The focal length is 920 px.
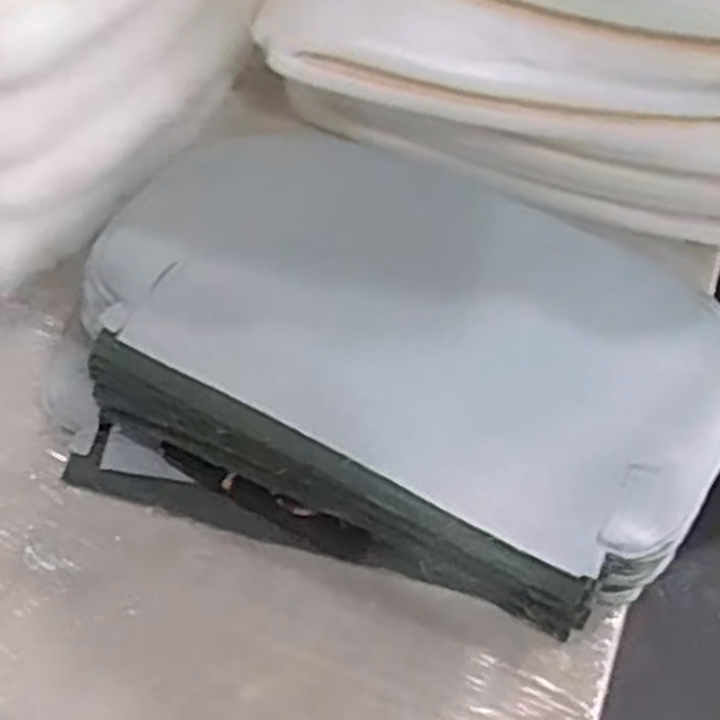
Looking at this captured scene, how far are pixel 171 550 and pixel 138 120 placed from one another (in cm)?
35.6

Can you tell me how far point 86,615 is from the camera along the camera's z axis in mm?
626

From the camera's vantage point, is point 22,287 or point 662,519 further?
point 22,287

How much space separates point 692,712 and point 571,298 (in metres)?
0.938

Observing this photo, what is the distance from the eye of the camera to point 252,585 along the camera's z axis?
2.063ft

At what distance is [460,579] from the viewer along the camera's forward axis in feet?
2.057

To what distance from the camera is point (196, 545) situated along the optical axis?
25.62 inches

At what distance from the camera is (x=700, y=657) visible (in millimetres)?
1379

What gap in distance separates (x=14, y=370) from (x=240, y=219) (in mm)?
212

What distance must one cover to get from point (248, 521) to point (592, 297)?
298 mm

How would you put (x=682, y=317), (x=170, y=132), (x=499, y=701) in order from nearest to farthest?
(x=499, y=701) < (x=682, y=317) < (x=170, y=132)

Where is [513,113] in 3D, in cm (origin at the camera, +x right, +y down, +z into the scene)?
(11.6, -18.5, 72.0)

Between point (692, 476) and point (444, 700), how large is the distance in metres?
0.229

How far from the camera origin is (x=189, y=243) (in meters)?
0.701

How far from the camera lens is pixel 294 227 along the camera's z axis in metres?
0.709

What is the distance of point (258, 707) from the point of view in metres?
0.588

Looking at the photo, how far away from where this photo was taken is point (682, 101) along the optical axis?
679 millimetres

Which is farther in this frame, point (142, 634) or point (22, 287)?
point (22, 287)

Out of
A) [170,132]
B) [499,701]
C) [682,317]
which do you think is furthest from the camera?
[170,132]

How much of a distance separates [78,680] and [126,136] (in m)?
0.428

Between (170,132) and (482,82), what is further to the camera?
(170,132)

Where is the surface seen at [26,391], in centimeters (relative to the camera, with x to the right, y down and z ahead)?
(-25.8, 2.5, 71.2)

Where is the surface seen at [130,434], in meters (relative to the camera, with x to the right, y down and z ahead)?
(-0.173, 0.057, 0.689)
